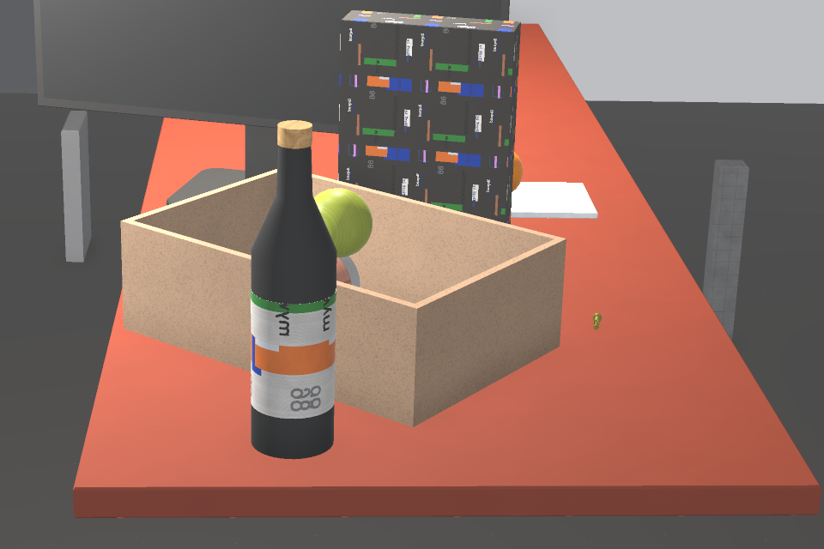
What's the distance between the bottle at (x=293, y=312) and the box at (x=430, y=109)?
0.47 m.
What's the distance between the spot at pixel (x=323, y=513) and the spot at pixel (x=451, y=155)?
0.54 m.
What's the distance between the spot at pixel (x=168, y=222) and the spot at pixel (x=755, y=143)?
4.48 m.
